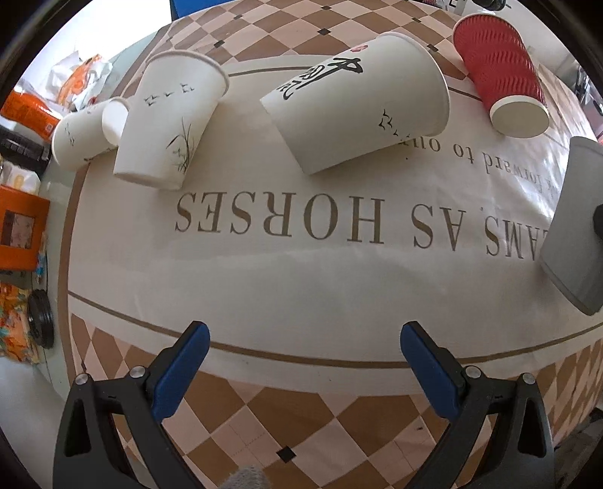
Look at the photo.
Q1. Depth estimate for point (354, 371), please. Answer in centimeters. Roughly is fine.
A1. Estimated at 12 cm.

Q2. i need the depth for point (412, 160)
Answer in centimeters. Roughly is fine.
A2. About 14 cm from the camera.

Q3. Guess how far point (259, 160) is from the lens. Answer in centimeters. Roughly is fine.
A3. Looks like 15 cm.

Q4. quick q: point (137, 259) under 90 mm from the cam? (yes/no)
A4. no

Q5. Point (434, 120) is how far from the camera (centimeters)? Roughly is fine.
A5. 10 cm.

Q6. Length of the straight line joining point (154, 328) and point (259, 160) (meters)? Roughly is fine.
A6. Just about 0.15 m.

